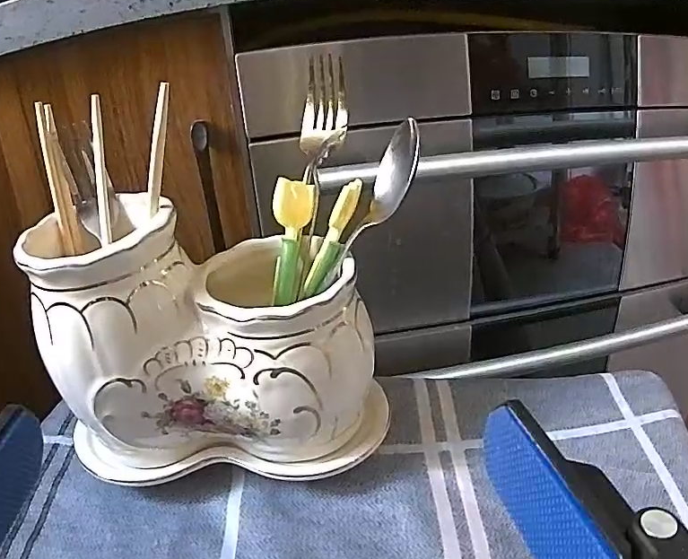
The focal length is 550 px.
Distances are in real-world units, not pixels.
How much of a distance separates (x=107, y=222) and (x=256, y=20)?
0.869 ft

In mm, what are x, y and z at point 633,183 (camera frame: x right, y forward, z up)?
(315, 529, 98)

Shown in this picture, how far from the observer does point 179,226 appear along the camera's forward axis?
1.564ft

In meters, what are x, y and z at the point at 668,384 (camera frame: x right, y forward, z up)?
(0.458, 0.666, -0.147)

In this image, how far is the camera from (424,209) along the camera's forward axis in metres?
0.508

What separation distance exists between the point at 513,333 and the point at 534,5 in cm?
35.9

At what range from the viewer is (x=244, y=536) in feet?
0.868

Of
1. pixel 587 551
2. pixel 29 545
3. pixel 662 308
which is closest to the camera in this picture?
pixel 587 551

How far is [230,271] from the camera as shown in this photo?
28.6cm

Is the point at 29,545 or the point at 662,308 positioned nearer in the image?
the point at 29,545

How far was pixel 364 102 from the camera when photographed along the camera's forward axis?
0.453 metres

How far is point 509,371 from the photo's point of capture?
21.23 inches

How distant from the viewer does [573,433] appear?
0.311 metres

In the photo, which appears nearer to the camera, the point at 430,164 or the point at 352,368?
the point at 352,368

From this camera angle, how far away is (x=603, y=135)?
0.501 metres

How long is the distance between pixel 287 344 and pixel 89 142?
30.4 centimetres

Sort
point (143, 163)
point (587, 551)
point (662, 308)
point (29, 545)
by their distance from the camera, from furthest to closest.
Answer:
point (662, 308), point (143, 163), point (29, 545), point (587, 551)

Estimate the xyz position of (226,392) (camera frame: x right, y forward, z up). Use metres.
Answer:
(-0.055, 0.255, -0.054)

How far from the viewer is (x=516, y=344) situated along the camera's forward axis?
59.5 cm

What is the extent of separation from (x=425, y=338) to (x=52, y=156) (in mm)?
410

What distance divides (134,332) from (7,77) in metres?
0.314

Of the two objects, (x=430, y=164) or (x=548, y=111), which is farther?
(x=548, y=111)

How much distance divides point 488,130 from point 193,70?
26.6cm
